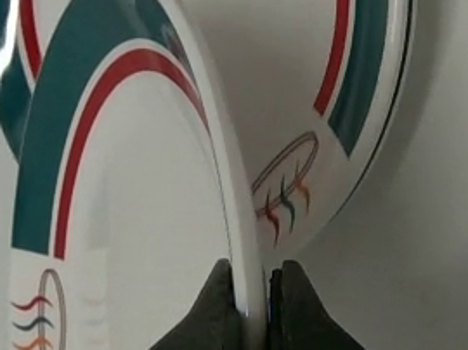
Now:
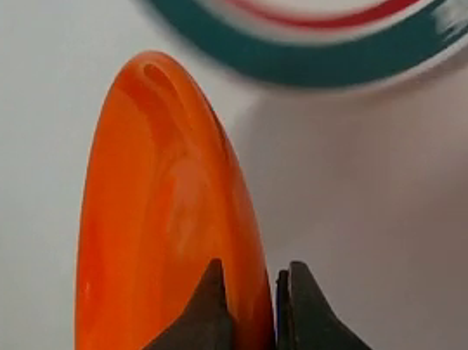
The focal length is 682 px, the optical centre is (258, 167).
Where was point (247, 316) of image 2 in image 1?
on the gripper
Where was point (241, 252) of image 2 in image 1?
moved
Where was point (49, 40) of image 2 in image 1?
out of view
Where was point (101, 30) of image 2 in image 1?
hidden
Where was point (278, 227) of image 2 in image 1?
out of view
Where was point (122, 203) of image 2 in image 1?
out of view
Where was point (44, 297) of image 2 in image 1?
out of view
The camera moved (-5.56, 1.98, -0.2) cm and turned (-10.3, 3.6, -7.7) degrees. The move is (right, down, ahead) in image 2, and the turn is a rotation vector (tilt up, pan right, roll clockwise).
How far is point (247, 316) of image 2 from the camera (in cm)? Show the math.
Same point in image 1: it moves with the camera, so can't triangulate
Estimated depth ≈ 10.8 cm
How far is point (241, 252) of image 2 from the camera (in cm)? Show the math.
Same point in image 1: it moved, so can't triangulate
Estimated depth ≈ 11.4 cm
